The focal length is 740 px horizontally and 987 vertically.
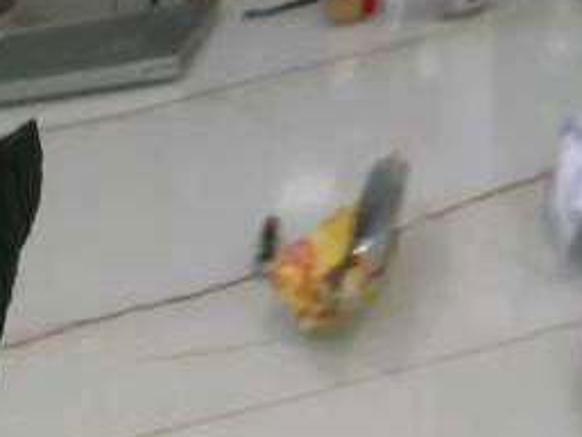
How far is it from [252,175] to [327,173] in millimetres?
59

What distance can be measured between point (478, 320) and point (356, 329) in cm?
6.4

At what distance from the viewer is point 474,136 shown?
21.20 inches

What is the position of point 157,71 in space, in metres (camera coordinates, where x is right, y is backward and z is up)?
(-0.137, -0.743, 0.114)

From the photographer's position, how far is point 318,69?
0.695 m

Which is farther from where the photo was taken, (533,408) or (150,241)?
(150,241)

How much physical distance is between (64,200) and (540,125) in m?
0.368

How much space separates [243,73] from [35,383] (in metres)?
0.369

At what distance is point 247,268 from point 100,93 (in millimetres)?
355

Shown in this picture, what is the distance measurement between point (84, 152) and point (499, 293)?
0.395m

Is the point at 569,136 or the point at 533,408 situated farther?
the point at 569,136

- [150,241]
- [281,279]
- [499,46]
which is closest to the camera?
[281,279]

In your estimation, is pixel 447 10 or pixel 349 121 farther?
pixel 447 10

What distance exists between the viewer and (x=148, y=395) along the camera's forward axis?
39.3cm

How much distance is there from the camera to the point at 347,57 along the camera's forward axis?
707 millimetres

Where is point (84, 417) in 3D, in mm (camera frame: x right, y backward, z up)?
(-109, -390, -78)

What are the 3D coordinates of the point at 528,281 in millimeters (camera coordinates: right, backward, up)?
(130, -406, -25)

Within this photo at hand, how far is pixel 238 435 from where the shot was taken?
0.361 metres

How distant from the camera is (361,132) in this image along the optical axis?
577 mm

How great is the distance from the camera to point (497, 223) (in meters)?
0.454

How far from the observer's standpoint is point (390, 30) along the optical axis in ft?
2.415

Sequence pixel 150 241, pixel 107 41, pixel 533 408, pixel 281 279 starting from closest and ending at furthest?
pixel 533 408 → pixel 281 279 → pixel 150 241 → pixel 107 41

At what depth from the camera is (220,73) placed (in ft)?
2.414
